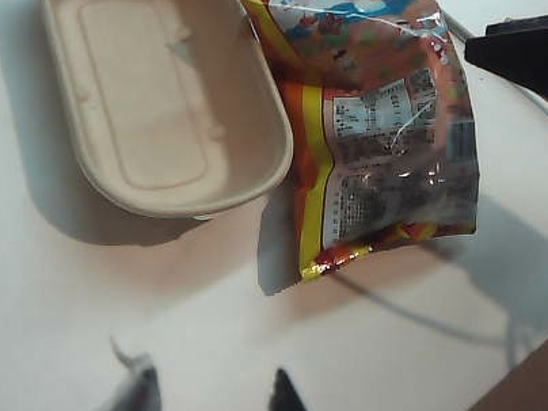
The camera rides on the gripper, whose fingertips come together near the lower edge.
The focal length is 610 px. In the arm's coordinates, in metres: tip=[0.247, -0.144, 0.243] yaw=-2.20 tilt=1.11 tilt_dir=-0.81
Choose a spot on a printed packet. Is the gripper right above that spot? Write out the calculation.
Printed packet: pixel (360, 52)
Going straight down, the gripper lands: below the picture
Error right in the picture ≈ 0.106 m
Error up in the picture ≈ 0.210 m
Picture right, in the arm's axes = (cos(yaw), sin(yaw)) = (cos(-2.20), sin(-2.20)) = (-0.589, -0.808)
Picture up, in the arm's axes = (-sin(yaw), cos(yaw)) = (0.808, -0.589)
Move = error right · picture right + error up · picture up = 0.106 · (-0.589, -0.808) + 0.210 · (0.808, -0.589) = (0.107, -0.209) m
New position = tip + move = (0.247, -0.144) + (0.107, -0.209) = (0.354, -0.353) m
Length of the move = √(0.107² + (-0.209)²) = 0.235 m
Lined up (within 0.02 m)? 0.235 ≥ 0.02, so no
